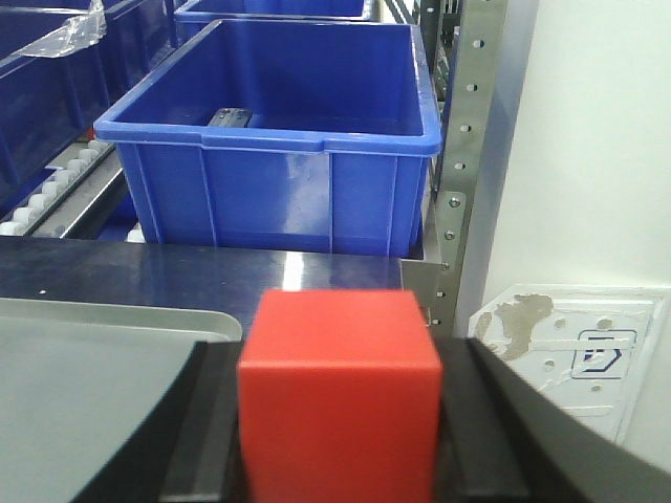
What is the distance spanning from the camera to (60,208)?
0.659m

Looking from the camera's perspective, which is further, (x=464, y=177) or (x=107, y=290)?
(x=464, y=177)

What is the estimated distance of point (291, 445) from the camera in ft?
0.270

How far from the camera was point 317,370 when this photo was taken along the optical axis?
0.259ft

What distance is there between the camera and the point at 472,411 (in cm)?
8.5

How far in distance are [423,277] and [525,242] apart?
27.9 cm

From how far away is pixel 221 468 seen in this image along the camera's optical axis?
2.96 inches

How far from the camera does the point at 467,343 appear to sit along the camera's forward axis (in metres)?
0.103

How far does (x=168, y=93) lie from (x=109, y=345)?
0.362m

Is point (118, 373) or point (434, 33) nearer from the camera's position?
point (118, 373)

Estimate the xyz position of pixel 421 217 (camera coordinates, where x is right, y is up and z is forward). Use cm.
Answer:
(10.7, 2.1, 64.3)

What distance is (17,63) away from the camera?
688 mm

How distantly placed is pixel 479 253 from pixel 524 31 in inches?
13.19

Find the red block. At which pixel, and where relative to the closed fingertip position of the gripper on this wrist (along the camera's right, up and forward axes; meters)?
(339, 398), offset (0.001, 0.005, -0.040)

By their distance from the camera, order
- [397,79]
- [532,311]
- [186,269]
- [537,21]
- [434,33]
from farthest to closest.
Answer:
1. [434,33]
2. [397,79]
3. [532,311]
4. [537,21]
5. [186,269]

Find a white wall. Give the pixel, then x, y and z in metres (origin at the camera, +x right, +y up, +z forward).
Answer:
(588, 158), at (0.352, 0.105, 0.729)

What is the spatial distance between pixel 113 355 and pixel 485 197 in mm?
593

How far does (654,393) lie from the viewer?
90.5cm

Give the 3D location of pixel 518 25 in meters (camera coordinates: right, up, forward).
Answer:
(0.244, 0.278, 0.698)
